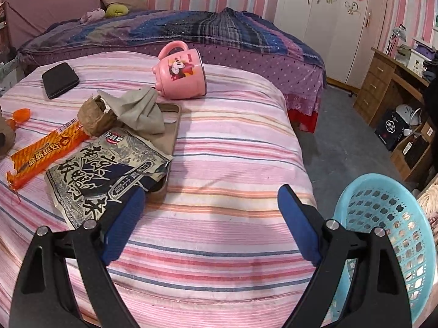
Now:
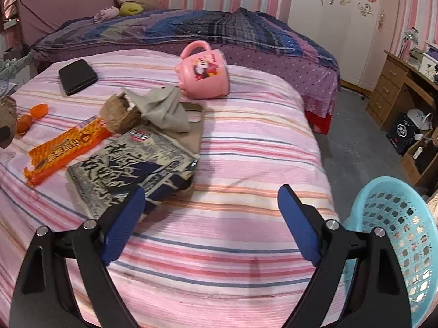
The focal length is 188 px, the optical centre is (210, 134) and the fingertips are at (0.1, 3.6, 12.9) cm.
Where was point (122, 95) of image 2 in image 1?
[98, 98]
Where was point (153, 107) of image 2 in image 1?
[127, 109]
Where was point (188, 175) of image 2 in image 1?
[159, 176]
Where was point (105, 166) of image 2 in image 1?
[80, 169]
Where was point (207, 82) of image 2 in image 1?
[183, 82]
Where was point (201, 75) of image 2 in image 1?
[177, 76]
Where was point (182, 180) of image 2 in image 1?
[153, 182]
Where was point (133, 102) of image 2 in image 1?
[107, 104]
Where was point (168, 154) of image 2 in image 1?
[140, 156]
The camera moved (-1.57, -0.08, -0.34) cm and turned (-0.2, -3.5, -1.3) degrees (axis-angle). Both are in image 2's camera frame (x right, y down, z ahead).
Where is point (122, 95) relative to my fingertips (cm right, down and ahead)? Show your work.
In image 1: (98, 98)
Lens distortion: too large to triangulate
Estimated depth ≈ 20.7 cm
Right of the camera ≈ -10.6 cm
Down from the camera ≈ -4.6 cm
From the fingertips = (right, down, depth) - fingertips = (-10.6, -4.6, 20.7) - (0.1, 3.6, 12.9) = (-10.7, -8.2, 7.8) cm
If I closed now, would that point be between the fingertips? no
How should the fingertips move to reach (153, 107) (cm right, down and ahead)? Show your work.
In image 1: (127, 109)
Lens distortion: too large to triangulate
Estimated depth ≈ 20.6 cm
Right of the camera ≈ -6.5 cm
Down from the camera ≈ -3.0 cm
From the fingertips = (right, down, depth) - fingertips = (-6.5, -3.0, 20.6) - (0.1, 3.6, 12.9) = (-6.6, -6.6, 7.7) cm
If I closed now, would that point be between the fingertips? no
